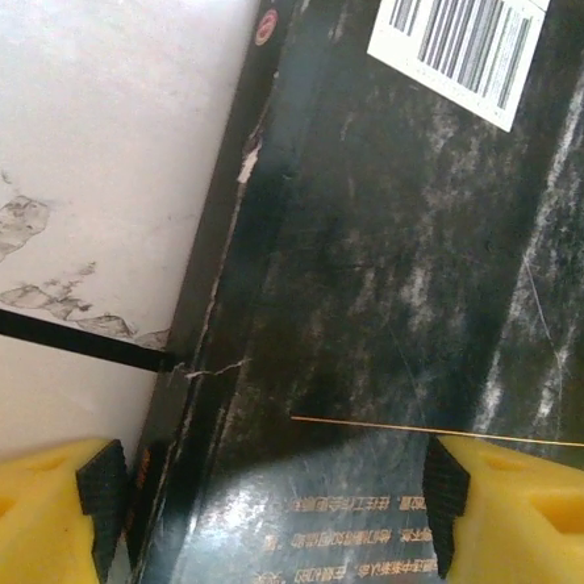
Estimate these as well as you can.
How far does the white barcode label seen at <459, 19> lie from the point of view of this shot, in centimetres?
9.3 centimeters
Relative to where the hand is now, is the white barcode label seen at <459, 19> left or right?
Right
quick one: wrist camera frame, up or down for the fingers to point at the white barcode label seen at <459, 19>
Up
